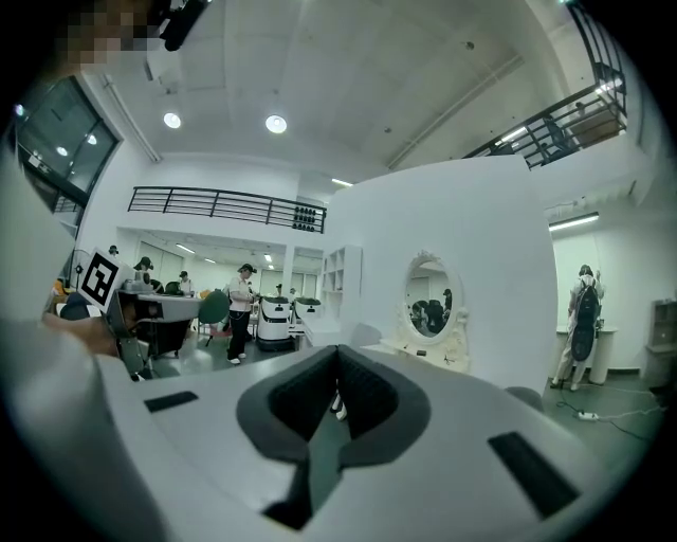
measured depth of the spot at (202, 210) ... 333.0cm.
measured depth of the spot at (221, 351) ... 233.1cm.
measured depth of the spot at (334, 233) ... 344.1cm.
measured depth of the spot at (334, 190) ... 526.4cm.
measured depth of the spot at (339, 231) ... 317.7cm.
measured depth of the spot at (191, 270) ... 453.1cm.
